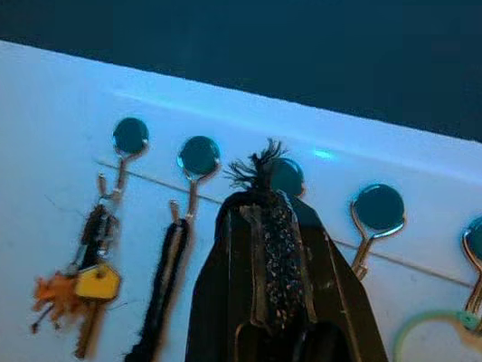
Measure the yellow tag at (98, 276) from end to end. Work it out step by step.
Real size ≈ 1.6 cm
Edges: (95, 299), (100, 263)
Size in pixels = sqrt((100 - 95)^2 + (299 - 263)^2) = 36 px
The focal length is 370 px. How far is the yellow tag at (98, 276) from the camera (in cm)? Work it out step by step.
Distance = focal length * real size / size in pixels = 370 * 1.6 / 36 = 16.4 cm
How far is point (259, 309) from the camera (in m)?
0.068
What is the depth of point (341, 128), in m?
0.145
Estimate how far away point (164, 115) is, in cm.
18.2
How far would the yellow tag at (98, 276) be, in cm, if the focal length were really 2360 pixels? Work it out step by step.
Distance = focal length * real size / size in pixels = 2360 * 1.6 / 36 = 104.9 cm
